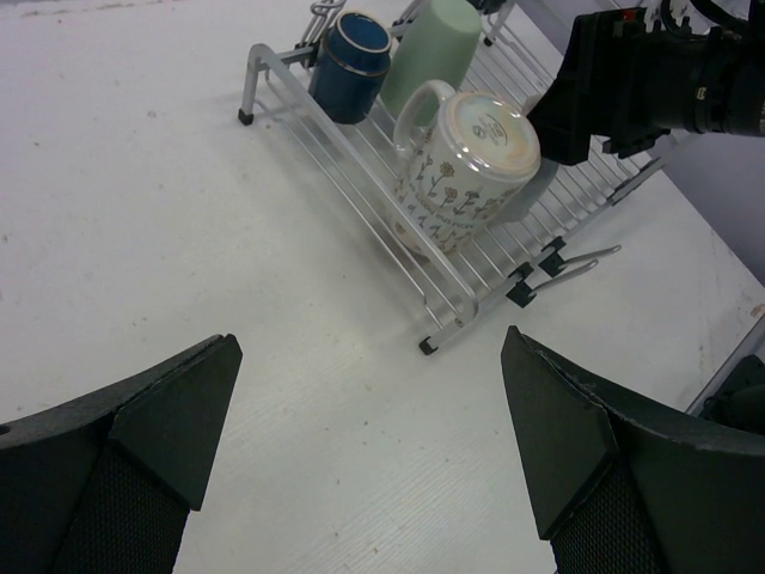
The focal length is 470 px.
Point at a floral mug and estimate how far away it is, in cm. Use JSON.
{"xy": [473, 160], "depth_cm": 32.7}
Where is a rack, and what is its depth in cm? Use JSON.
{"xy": [458, 287], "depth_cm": 36.1}
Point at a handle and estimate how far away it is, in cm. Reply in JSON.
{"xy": [436, 89], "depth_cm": 37.6}
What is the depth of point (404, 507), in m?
0.37
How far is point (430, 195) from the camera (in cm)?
36.1
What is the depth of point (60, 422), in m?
0.08
